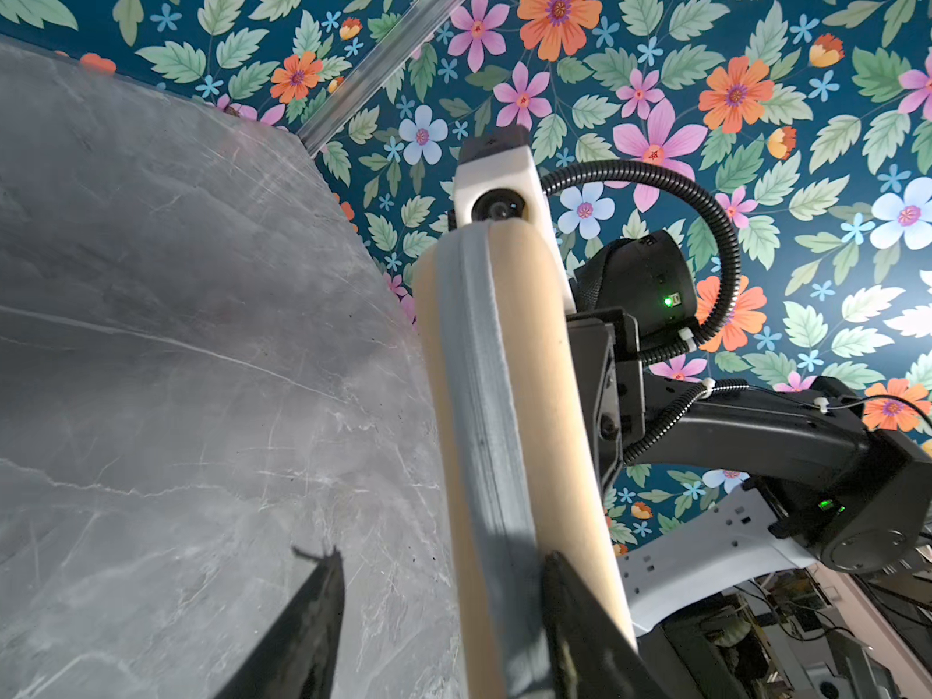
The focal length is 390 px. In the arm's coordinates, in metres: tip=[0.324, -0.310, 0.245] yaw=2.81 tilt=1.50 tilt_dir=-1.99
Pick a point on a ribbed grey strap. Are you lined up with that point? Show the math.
Ribbed grey strap: at (486, 426)
Spot straight below the gripper: (450, 573)
Gap right in the picture ≈ -0.016 m (measured parallel to the ground, though from here the point appears right of the landing spot)
Gap up in the picture ≈ 0.019 m
Picture right, in the arm's axes = (cos(yaw), sin(yaw)) = (cos(2.81), sin(2.81)) = (-0.946, 0.326)
Picture up, in the arm's axes = (-sin(yaw), cos(yaw)) = (-0.326, -0.946)
Move = gap right × picture right + gap up × picture up = -0.016 × (-0.946, 0.326) + 0.019 × (-0.326, -0.946) = (0.009, -0.023) m
Target = tip + move = (0.324, -0.310) + (0.009, -0.023) = (0.333, -0.333) m
Length of the move = √(0.009² + (-0.023)²) = 0.025 m
Lined up (within 0.02 m)? 0.025 ≥ 0.02, so no
